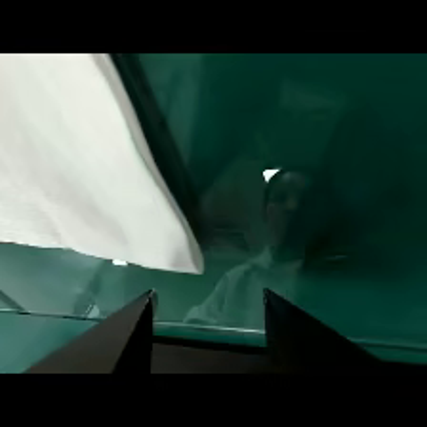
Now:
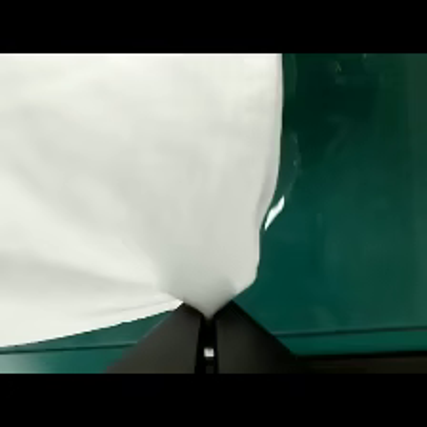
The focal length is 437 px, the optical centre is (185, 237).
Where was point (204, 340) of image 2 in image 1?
on the gripper
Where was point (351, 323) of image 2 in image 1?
out of view
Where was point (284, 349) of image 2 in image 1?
on the gripper
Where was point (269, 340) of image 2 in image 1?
on the gripper
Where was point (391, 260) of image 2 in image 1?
out of view
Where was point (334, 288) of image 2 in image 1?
out of view
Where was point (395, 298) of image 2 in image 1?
out of view
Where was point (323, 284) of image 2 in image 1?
out of view
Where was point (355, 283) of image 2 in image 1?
out of view
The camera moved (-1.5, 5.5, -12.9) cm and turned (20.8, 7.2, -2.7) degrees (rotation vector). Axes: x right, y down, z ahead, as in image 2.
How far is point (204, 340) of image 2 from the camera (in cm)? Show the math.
Same point in image 1: it moves with the camera, so can't triangulate
Estimated depth ≈ 12.7 cm
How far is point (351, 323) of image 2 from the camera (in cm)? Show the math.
Same point in image 1: out of view, so can't triangulate
Estimated depth ≈ 29.7 cm
